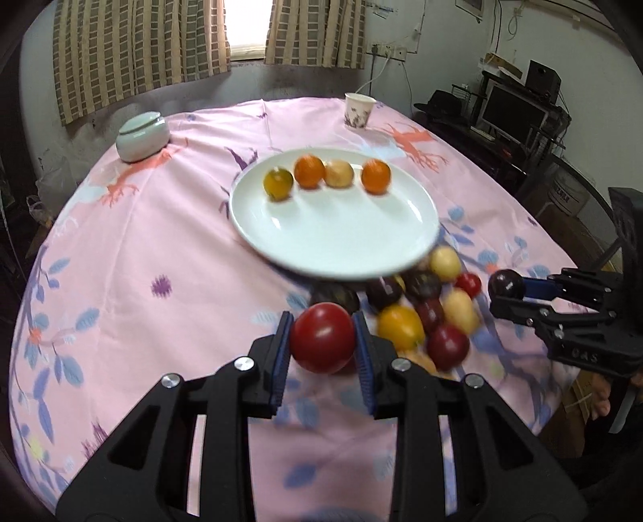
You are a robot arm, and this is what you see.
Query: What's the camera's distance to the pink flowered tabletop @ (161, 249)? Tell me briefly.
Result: Close to 9.8 in.
